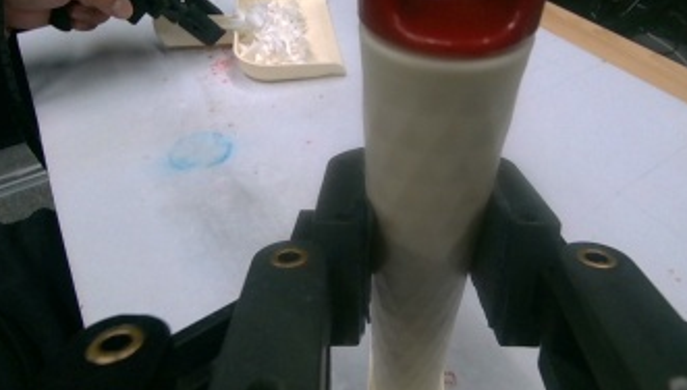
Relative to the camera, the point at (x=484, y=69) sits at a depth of 62 millimetres.
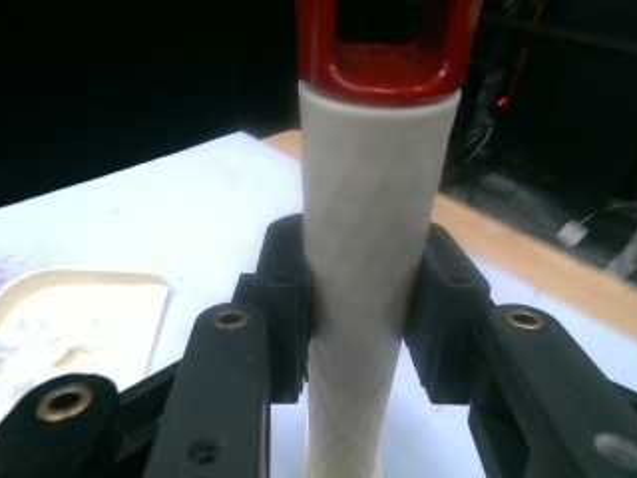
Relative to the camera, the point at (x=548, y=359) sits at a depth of 63 millimetres.
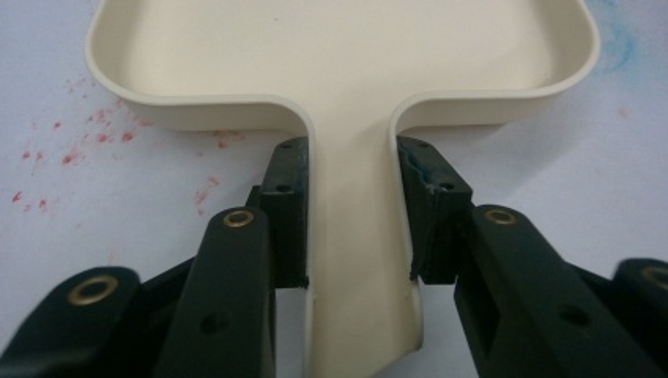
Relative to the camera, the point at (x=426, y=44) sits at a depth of 132 millimetres.
